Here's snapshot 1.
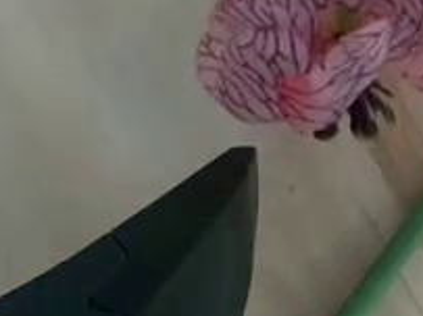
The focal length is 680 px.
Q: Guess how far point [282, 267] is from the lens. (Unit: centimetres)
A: Roughly 12.7 centimeters.
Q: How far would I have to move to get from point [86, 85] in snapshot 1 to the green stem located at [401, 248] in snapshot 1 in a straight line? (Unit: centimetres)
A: Roughly 6.6 centimeters.
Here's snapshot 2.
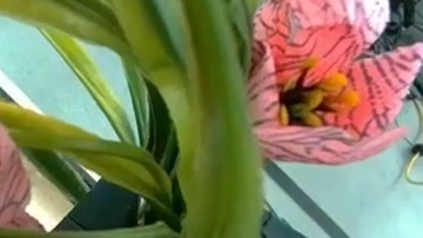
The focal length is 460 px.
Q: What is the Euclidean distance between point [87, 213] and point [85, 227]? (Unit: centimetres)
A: Roughly 0.4 centimeters.
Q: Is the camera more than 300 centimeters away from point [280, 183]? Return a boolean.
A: False
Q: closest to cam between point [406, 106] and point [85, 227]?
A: Point [85, 227].
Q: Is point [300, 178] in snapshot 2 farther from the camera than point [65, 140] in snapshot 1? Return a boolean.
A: True
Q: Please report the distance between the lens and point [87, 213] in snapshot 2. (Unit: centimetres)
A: Roughly 7.4 centimeters.
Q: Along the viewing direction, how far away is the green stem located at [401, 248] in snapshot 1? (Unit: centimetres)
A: Roughly 12.3 centimeters.
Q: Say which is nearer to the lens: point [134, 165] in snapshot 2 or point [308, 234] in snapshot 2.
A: Point [134, 165] in snapshot 2.
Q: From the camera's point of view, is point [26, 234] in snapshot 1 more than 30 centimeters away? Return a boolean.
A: False
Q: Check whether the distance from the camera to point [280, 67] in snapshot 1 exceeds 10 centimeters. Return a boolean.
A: False
